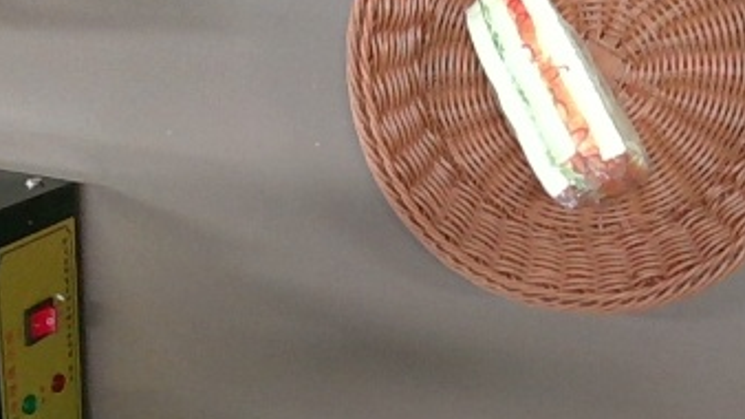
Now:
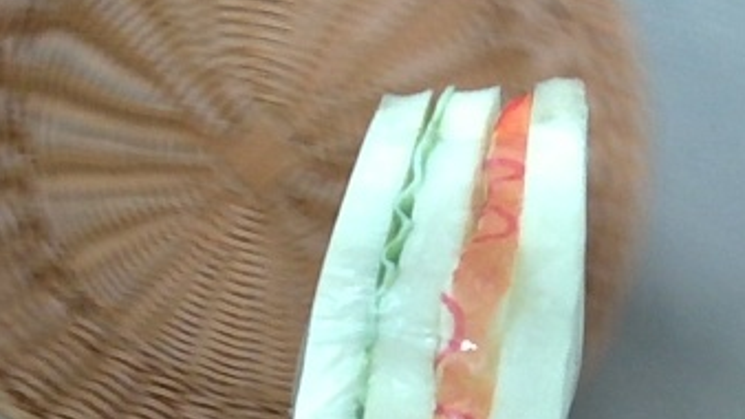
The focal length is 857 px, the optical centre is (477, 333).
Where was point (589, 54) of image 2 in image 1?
out of view
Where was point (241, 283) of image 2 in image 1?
hidden
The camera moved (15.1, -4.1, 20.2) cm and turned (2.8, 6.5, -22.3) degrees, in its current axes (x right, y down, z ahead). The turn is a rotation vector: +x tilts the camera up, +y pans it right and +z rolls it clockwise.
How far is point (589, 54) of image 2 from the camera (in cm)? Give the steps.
Same point in image 1: out of view, so can't triangulate
Depth by eye ≈ 28.3 cm
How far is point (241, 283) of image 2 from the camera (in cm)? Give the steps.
Same point in image 1: hidden, so can't triangulate
Depth by eye ≈ 36.2 cm
